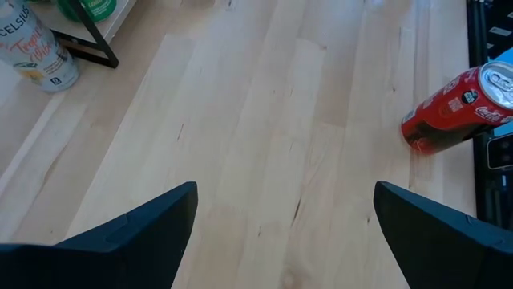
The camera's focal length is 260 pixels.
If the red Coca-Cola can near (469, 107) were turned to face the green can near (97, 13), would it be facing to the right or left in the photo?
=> left
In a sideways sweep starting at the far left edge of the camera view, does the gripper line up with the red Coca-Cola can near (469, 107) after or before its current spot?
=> after
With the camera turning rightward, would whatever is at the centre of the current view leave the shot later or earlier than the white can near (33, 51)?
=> later
